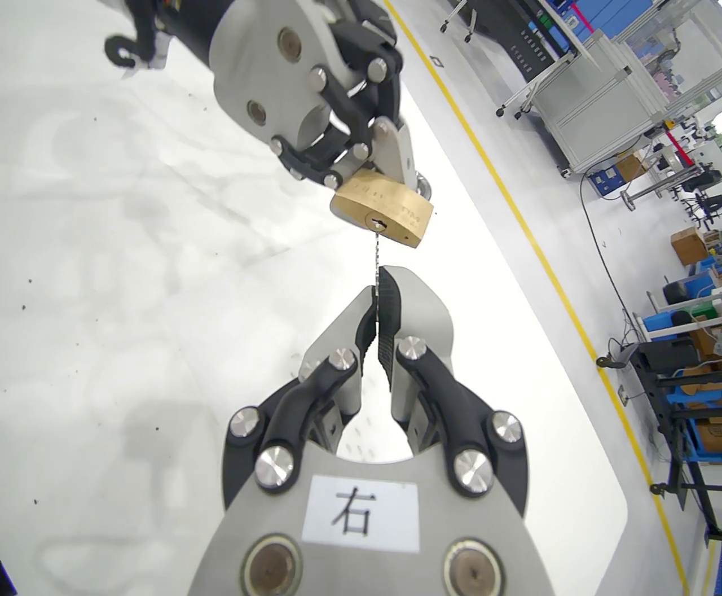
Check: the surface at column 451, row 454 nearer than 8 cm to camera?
Yes
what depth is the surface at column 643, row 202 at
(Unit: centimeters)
It's about 344.5 cm away.
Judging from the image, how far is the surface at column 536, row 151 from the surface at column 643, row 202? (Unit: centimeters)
246.5 cm
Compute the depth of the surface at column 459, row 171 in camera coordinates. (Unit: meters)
Around 1.761 m.
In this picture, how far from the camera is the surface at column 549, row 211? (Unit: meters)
Maybe 2.118 m.
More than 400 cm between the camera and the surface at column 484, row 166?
No
